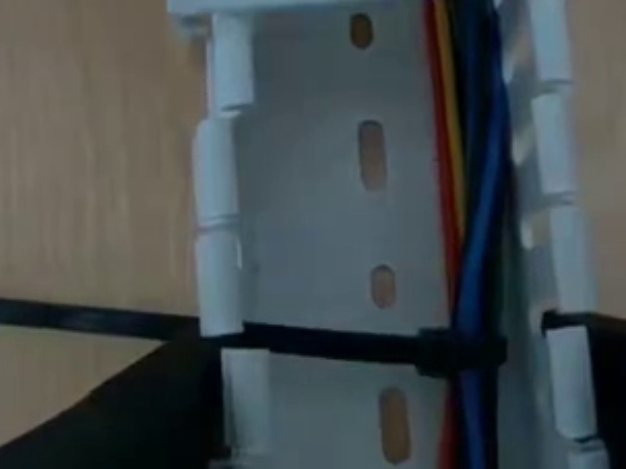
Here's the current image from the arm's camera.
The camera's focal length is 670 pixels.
Input: Which has the larger distance to the camera, the point at (362,253) or the point at (573,418)?
Options: the point at (362,253) | the point at (573,418)
Output: the point at (362,253)
Input: Which has the larger distance to the camera, the point at (240,424) or the point at (178,133)?
Options: the point at (240,424) | the point at (178,133)
Output: the point at (178,133)
Input: Which has the larger distance to the camera, the point at (385,430) or the point at (217,215)?
Options: the point at (385,430) | the point at (217,215)
Output: the point at (385,430)
Input: Kindly provide the distance between the point at (385,430) and the point at (362,253).
Options: 3.0cm | 6.5cm
Output: 3.0cm
